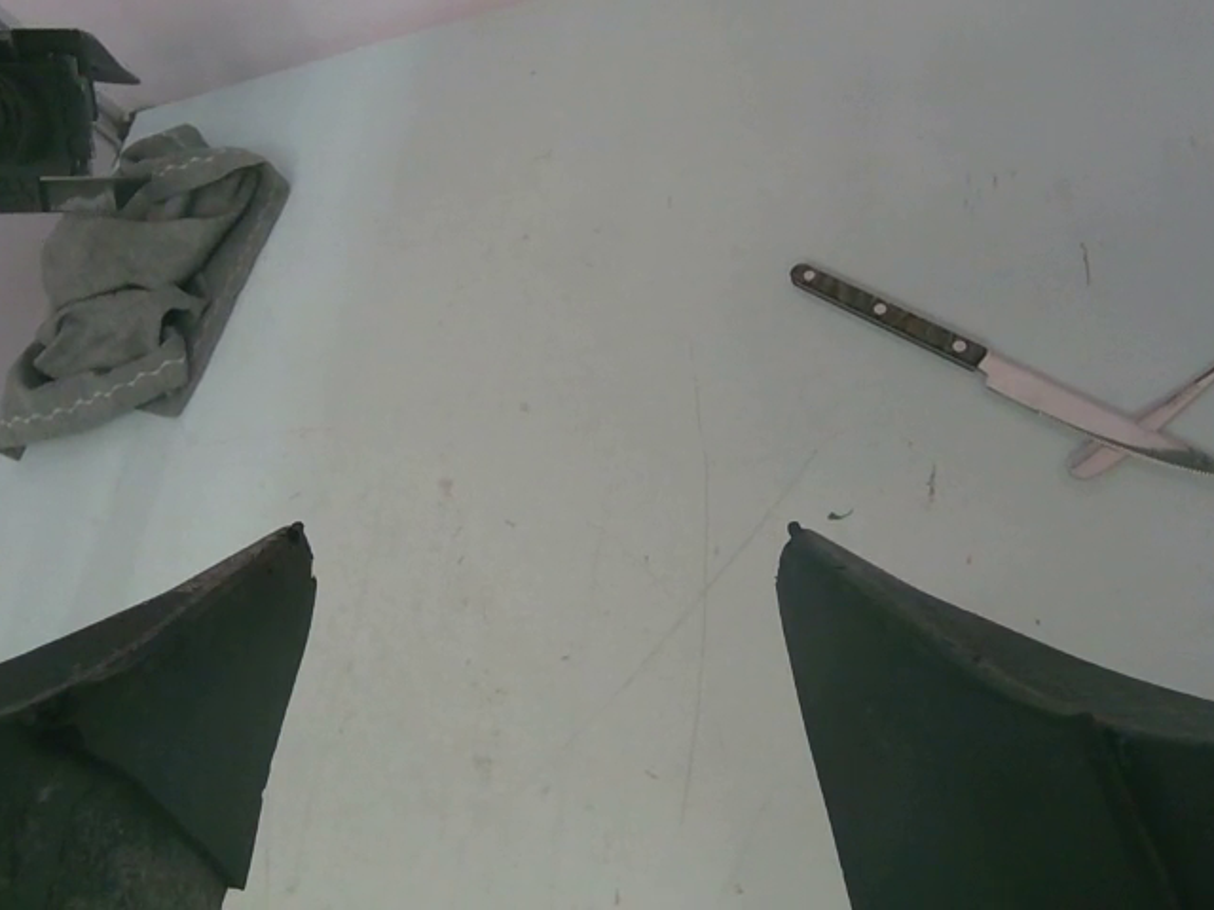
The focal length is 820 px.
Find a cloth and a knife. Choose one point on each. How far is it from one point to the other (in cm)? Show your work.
Cloth: pixel (145, 264), depth ≈ 68.2 cm
Knife: pixel (1015, 383), depth ≈ 39.8 cm
Difference in the image plane ≈ 58.1 cm
Depth difference = 68.2 - 39.8 = 28.4 cm
Distance = √(difference in the image plane² + depth difference²) = √(58.1² + 28.4²) = 64.7 cm
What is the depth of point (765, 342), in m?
0.47
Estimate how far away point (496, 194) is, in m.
0.60
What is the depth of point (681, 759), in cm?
40.0
